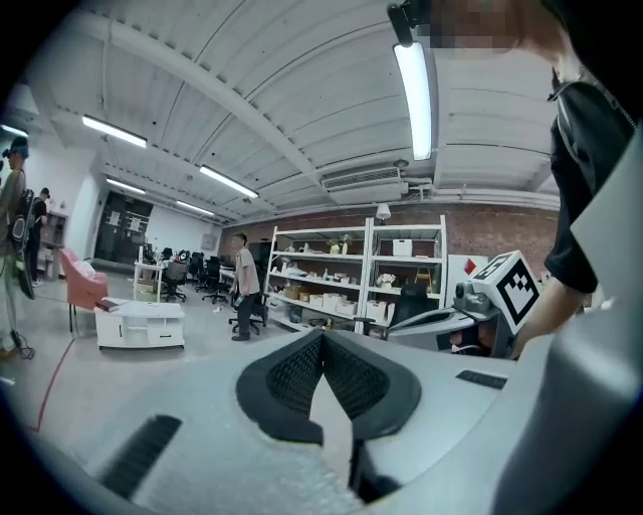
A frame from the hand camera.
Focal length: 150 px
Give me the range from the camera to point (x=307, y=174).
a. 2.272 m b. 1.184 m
a

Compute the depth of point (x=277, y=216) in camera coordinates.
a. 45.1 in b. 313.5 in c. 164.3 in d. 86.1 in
c

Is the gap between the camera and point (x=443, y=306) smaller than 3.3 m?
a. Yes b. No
a

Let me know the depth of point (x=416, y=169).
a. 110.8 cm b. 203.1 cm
b

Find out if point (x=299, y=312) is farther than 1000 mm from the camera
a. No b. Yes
b

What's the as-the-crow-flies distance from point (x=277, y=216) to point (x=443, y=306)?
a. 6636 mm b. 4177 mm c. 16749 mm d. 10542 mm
b

